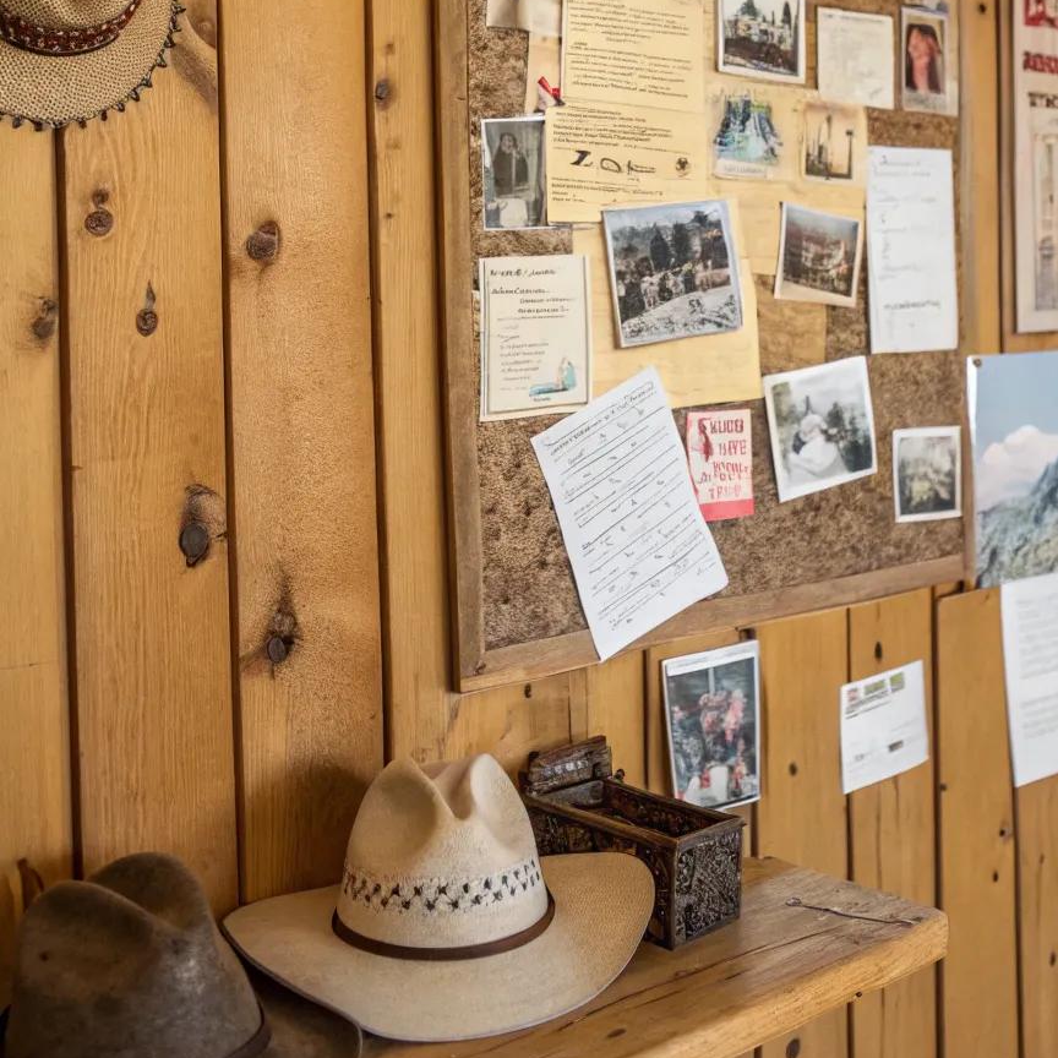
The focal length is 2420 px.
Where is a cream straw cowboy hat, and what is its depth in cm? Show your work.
Position in the image: (452, 914)
Edges: (225, 928), (650, 903)
Span in the image = √((650 − 225)² + (928 − 903)²) = 426 px
Actual span ≈ 32.2 cm
Distance from the camera = focal length × actual span / span in the image = 2420 × 32.2 / 426 = 182.9 cm
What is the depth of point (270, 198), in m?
1.956
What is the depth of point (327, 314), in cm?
198.8
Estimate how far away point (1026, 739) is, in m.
2.605
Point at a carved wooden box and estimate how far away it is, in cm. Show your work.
Position in the image: (639, 832)
Edges: (529, 758), (740, 906)
Span in the image = √((740 − 529)² + (906 − 758)²) = 258 px
Actual span ≈ 21.2 cm
Distance from the camera = focal length × actual span / span in the image = 2420 × 21.2 / 258 = 198.9 cm
